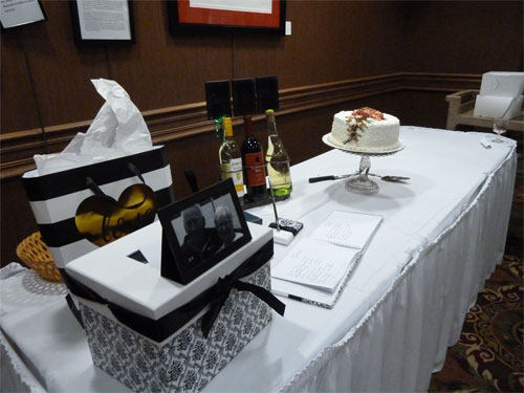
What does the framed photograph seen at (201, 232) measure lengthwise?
7.0 in.
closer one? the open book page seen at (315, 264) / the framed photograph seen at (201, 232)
The framed photograph.
